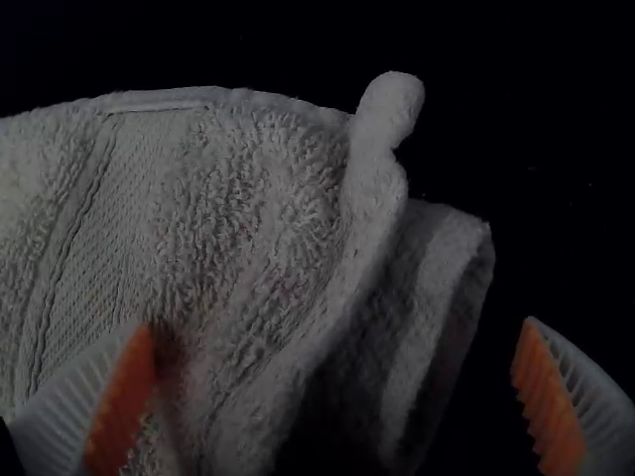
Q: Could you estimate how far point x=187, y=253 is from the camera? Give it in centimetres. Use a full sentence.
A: Relative to the camera, point x=187, y=253 sits at a depth of 13.5 centimeters.
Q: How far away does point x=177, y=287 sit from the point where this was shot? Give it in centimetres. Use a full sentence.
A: From where the picture was taken, point x=177, y=287 is about 13.3 centimeters away.
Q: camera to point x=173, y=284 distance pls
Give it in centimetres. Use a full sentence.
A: From the look of it, point x=173, y=284 is 13.3 centimeters from the camera.
